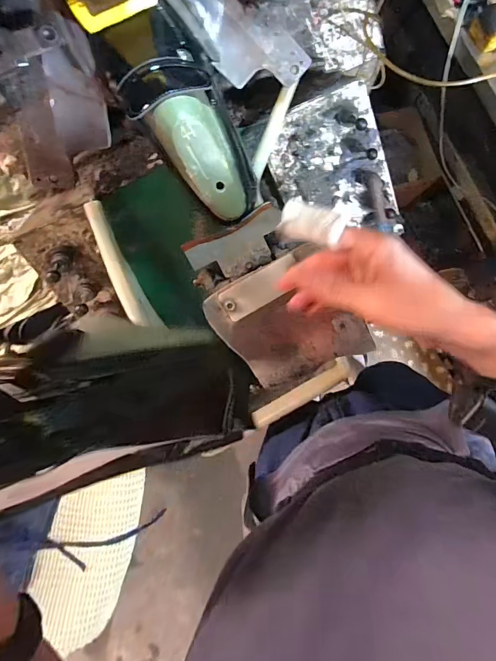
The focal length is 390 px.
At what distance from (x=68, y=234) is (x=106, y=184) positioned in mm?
187

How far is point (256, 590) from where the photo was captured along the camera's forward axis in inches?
13.65

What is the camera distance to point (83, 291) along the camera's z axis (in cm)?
72.2

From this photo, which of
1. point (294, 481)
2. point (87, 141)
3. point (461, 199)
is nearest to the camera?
point (87, 141)

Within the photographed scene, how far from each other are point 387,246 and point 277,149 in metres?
0.476

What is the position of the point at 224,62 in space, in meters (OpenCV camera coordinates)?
(-0.028, -0.309, 0.382)

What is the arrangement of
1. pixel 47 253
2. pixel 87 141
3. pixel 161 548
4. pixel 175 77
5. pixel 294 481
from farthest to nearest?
1. pixel 161 548
2. pixel 47 253
3. pixel 294 481
4. pixel 87 141
5. pixel 175 77

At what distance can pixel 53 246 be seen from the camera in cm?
69.5

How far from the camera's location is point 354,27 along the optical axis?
0.743m

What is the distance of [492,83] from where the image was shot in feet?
1.986

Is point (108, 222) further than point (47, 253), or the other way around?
point (47, 253)

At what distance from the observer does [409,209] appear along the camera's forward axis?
1.465 metres

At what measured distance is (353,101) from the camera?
24.93 inches

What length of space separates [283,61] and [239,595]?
517 mm

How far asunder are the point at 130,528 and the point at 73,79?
3.513 feet

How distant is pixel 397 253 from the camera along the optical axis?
0.927 feet

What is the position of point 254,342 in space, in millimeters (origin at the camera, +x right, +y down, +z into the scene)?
(10, 2, 414)

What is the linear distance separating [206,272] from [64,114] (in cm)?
22.1

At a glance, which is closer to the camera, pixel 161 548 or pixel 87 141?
pixel 87 141

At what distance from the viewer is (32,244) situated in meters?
0.692

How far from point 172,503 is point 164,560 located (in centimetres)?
19.8

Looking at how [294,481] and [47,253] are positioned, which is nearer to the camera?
[294,481]

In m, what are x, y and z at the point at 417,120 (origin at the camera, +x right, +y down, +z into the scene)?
(0.623, -0.776, 1.197)
